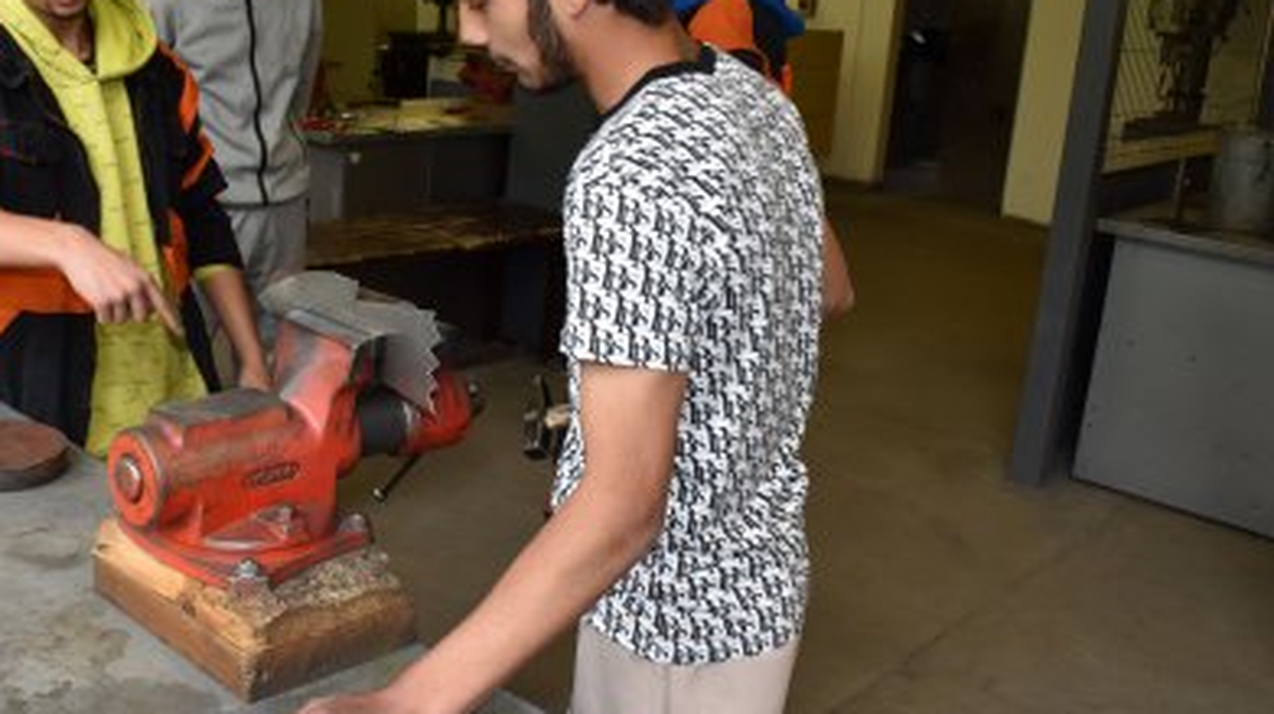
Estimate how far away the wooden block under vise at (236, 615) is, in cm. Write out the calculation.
Opposite edges: (94, 586), (416, 619)
Real size ≈ 24.1 cm
Size in pixels = √((416 − 94)² + (619 − 586)²) = 324 px
Focal length ≈ 1370 px
Distance from the camera = focal length × real size ÷ size in pixels = 1370 × 24.1 ÷ 324 = 101.9 cm
